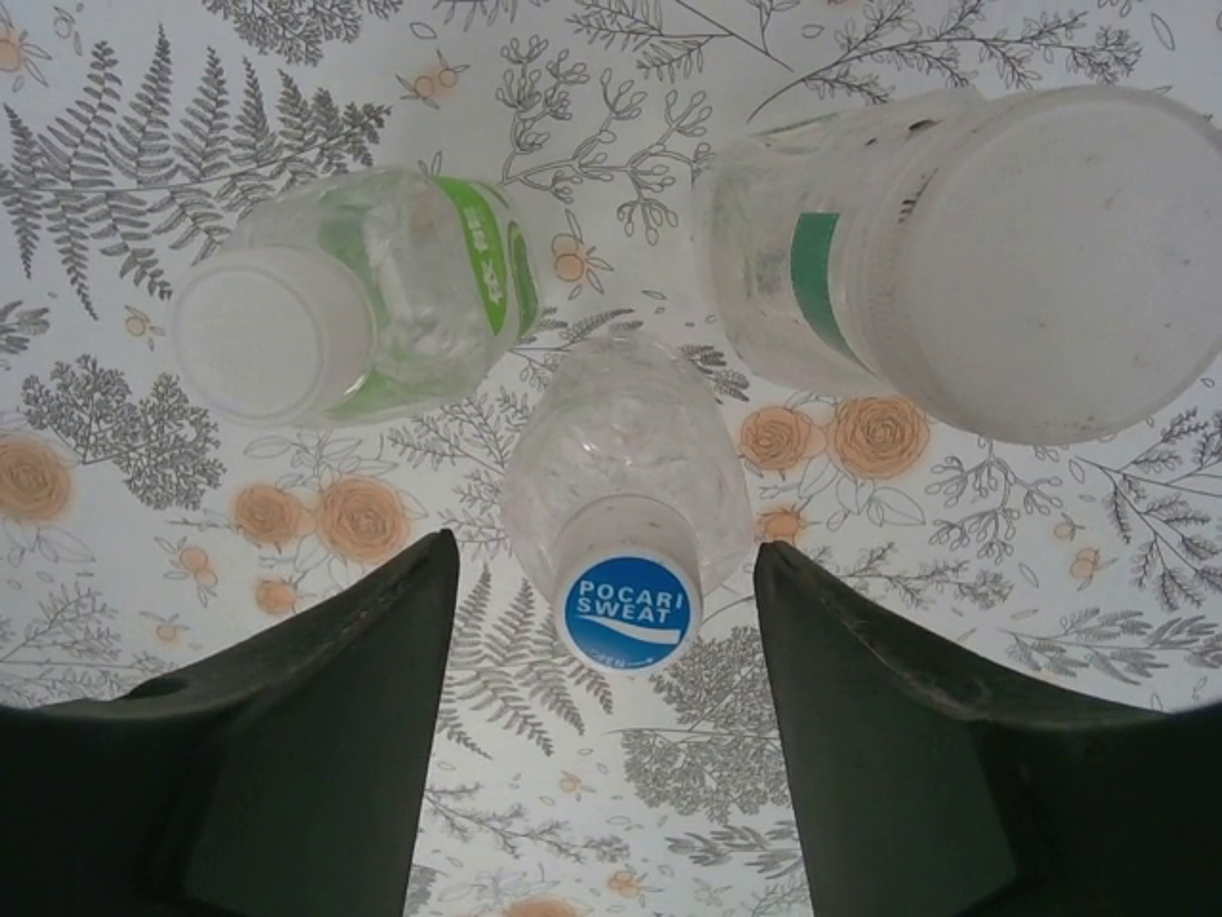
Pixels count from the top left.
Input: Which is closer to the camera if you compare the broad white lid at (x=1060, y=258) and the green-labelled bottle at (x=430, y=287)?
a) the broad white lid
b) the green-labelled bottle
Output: a
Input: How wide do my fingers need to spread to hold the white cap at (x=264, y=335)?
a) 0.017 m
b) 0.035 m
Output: b
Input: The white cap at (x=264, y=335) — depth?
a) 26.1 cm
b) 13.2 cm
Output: b
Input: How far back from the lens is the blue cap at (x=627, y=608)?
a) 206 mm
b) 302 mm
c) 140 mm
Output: c
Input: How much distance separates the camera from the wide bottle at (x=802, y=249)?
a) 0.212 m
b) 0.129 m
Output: b
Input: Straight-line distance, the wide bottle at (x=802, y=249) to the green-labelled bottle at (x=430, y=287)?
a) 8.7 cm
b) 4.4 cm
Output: a
